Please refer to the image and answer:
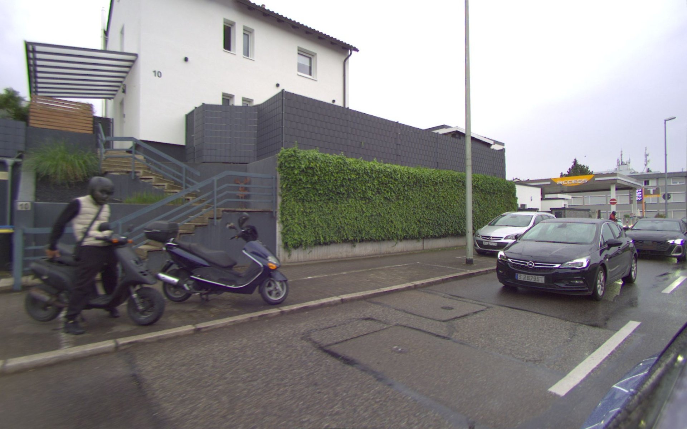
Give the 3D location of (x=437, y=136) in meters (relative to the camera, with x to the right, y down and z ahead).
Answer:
(4.12, -3.00, 14.85)

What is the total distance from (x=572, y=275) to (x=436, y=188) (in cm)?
765

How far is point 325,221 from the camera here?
10240 millimetres

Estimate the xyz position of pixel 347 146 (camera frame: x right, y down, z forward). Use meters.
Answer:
(0.29, -2.04, 11.69)

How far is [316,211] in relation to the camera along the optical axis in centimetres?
998

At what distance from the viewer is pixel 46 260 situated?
419cm

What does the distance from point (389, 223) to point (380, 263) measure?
2454mm

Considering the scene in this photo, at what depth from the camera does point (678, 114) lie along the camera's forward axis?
32.5m

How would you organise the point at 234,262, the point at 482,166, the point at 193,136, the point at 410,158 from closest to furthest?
the point at 234,262, the point at 193,136, the point at 410,158, the point at 482,166

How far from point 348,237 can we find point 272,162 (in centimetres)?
314

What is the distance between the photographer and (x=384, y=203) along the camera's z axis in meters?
11.7

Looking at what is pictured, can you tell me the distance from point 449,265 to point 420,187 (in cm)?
410

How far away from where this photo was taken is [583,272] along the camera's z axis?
6.09 meters

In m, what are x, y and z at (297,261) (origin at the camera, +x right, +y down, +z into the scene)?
(-1.17, 1.36, 9.89)

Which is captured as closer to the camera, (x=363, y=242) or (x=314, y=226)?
(x=314, y=226)

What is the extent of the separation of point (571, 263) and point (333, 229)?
5929mm

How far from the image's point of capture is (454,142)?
15.7 m

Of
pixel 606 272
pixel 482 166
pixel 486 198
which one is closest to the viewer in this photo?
pixel 606 272

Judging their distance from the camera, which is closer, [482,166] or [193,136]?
[193,136]

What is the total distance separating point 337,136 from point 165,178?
5449 mm

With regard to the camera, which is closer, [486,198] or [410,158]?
[410,158]

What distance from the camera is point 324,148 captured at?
36.3 feet

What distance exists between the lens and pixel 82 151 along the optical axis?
36.3ft
